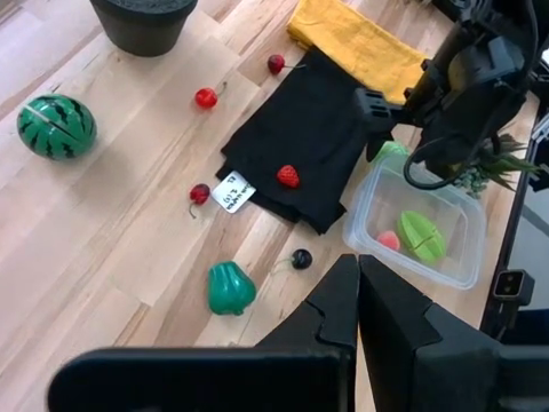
<question>From the camera's view, to reach the white tag, which way must the striped green ball travel horizontally?</question>
<answer>right</answer>
<question>Is the hand placed to the right of the black cloth @ (x=300, y=132)? Yes or no?</question>
<answer>yes</answer>
<question>Moving 20 inches along the pointing direction, do the gripper's fingertips overshoot the black cloth @ (x=300, y=132)? Yes or no?</question>
<answer>yes</answer>
<question>With the striped green ball as reference, answer right or left: where is the red berry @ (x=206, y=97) in the image?</question>
<answer>right</answer>
<question>To reach the striped green ball, which is stationary, would the black cloth @ (x=300, y=132) move closer to the camera or farther from the camera?</question>
<answer>closer</answer>
